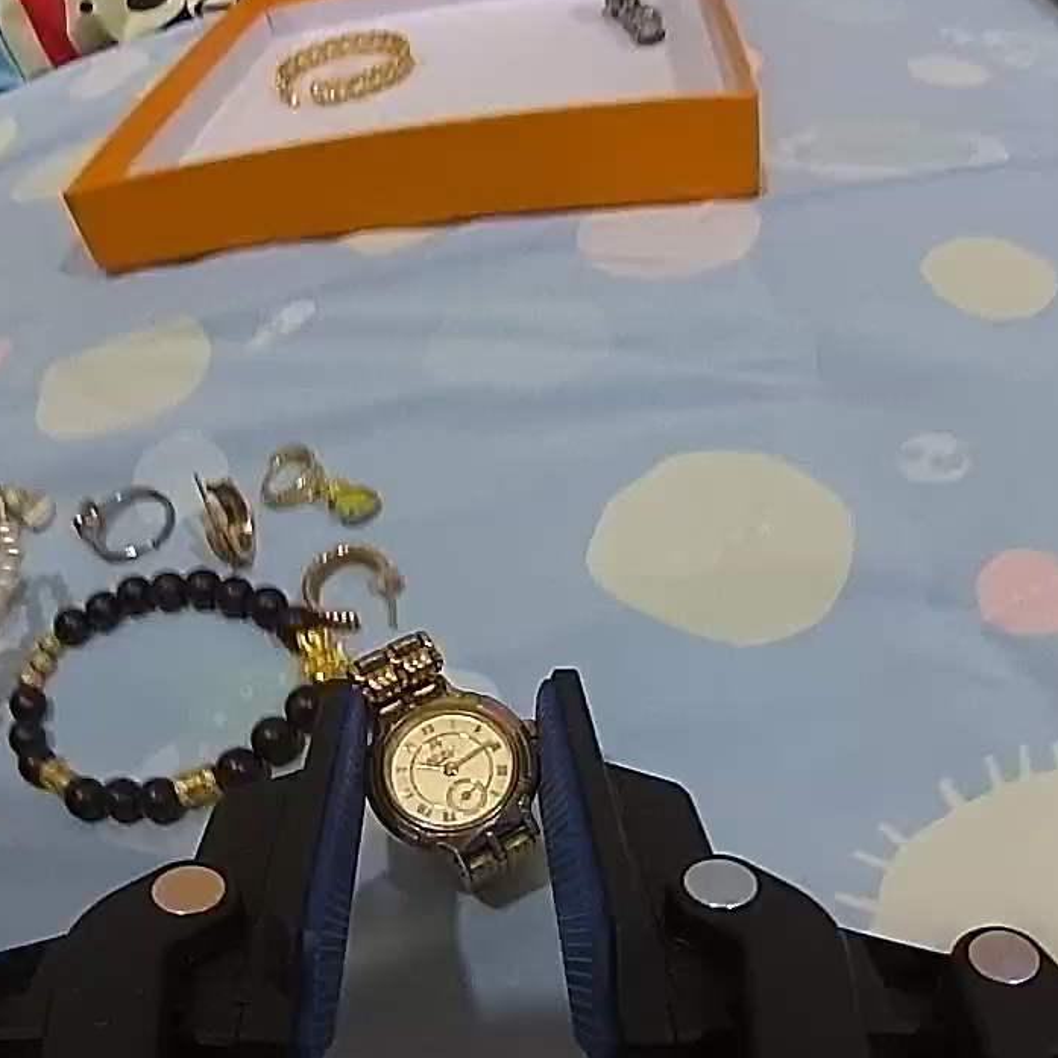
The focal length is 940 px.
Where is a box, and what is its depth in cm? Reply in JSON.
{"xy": [518, 56], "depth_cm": 34.0}
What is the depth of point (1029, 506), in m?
0.154
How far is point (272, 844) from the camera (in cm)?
8.7
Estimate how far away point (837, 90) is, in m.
0.275
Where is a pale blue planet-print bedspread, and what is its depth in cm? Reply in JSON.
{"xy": [1040, 544], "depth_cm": 14.8}
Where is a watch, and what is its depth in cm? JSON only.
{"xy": [450, 770], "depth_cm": 11.6}
